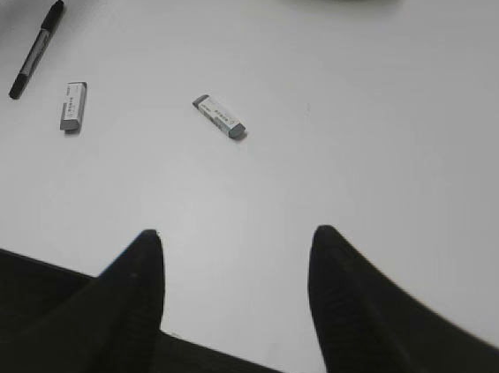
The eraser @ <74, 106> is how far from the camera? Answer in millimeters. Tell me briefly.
Maybe 420 millimetres.
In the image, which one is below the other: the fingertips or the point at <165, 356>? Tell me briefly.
The point at <165, 356> appears below the fingertips in the image.
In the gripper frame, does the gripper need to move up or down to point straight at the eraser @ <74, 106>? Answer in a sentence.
You'd move down.
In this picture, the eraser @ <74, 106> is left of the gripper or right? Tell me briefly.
My answer: left.
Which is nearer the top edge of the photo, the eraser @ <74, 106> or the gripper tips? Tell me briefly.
The eraser @ <74, 106> is closer to the top edge than the gripper tips.
